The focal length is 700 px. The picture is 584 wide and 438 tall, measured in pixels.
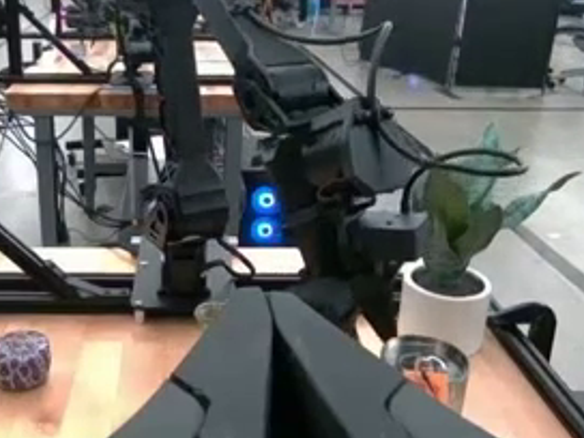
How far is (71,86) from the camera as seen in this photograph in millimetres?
1979

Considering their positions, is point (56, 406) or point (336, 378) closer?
point (336, 378)

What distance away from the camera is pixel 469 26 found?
537.4 centimetres

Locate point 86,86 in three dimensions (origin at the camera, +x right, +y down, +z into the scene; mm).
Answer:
(-604, -389, 1986)

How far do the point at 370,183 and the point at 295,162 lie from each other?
0.250ft

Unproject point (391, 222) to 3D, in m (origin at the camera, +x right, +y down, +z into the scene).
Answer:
(0.080, 0.002, 0.592)

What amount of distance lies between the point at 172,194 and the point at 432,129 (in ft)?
13.51

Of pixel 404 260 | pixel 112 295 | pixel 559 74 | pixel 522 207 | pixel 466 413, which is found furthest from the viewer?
pixel 559 74

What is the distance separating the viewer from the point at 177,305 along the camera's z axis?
823mm

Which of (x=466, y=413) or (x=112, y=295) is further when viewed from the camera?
(x=112, y=295)

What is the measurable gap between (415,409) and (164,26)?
72.3cm

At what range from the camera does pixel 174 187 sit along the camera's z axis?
30.68 inches

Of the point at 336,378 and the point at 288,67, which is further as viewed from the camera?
the point at 288,67

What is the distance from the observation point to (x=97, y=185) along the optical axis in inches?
122.21

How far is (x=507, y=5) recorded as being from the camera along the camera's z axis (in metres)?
5.39

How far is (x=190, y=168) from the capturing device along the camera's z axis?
792mm

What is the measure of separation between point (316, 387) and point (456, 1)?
221.13 inches

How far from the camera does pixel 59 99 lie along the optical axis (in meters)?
1.92

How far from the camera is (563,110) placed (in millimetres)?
5495

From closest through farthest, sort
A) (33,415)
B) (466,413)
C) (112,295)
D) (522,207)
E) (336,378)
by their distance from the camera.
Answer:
1. (336,378)
2. (33,415)
3. (466,413)
4. (522,207)
5. (112,295)

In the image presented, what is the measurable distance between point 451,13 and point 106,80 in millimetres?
3893

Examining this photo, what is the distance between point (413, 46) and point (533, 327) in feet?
16.84

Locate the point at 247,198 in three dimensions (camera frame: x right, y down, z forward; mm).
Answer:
(-166, -75, 2522)
